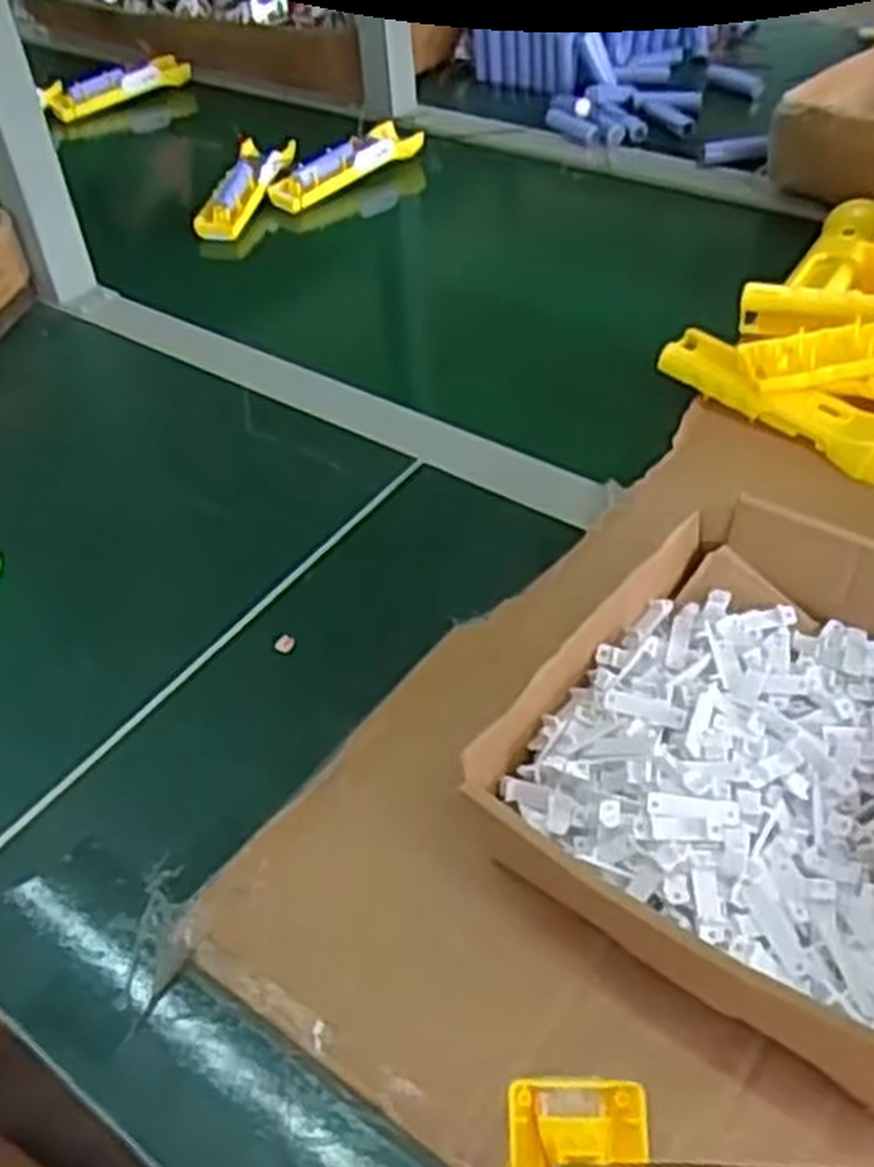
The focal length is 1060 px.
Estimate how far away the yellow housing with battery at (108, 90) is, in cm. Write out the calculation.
Opposite edges: (46, 109), (191, 66)
Real size ≈ 17.8 cm
Size in the image = √((191 − 46)² + (109 − 66)²) = 151 px
Depth = focal length × real size / size in the image = 1060 × 17.8 / 151 = 125.0 cm
